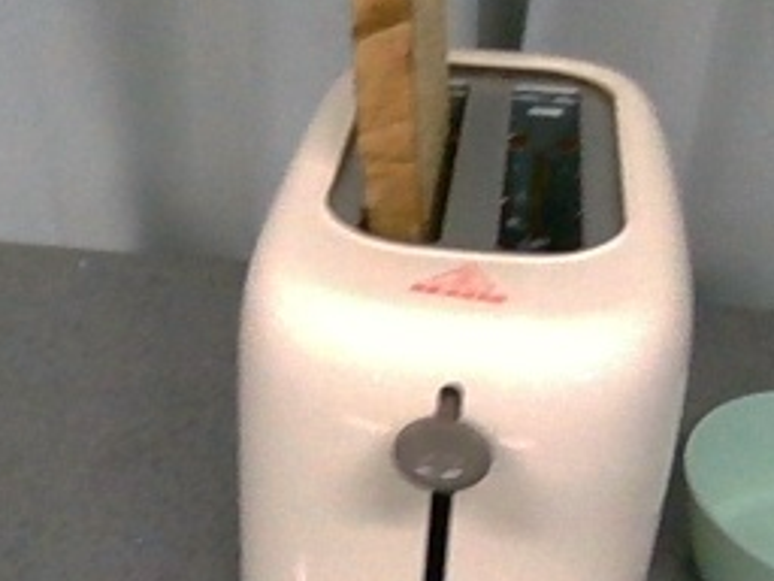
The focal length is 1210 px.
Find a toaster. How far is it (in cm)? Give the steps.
Pixel: (467, 397)
Opposite edges: (240, 374), (681, 399)
Apparent size = sqrt((681 - 240)**2 + (399 - 374)**2) = 442 px
Actual size ~ 11.8 cm
Depth = focal length * actual size / apparent size = 1210 * 11.8 / 442 = 32.3 cm
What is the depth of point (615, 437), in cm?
30.9
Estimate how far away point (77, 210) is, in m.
0.671
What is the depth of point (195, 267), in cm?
67.6
